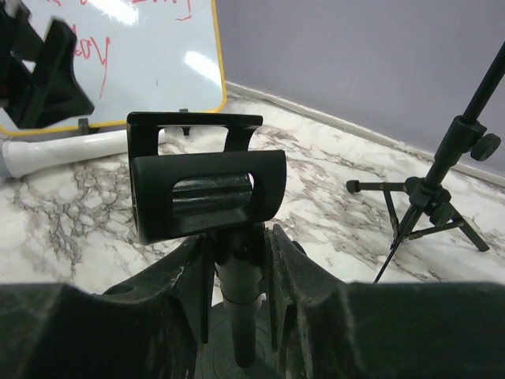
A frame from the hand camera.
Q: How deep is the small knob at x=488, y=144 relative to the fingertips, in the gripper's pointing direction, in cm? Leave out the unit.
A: 9.1
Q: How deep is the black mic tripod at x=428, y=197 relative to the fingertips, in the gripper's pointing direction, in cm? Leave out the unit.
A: 9.6
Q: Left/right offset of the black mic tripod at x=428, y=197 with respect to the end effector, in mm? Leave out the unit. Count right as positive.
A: 166
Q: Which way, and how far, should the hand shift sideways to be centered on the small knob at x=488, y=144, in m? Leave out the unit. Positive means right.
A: 0.179
